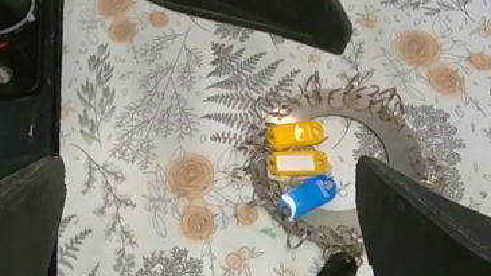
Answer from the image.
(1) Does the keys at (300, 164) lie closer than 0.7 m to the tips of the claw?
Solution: yes
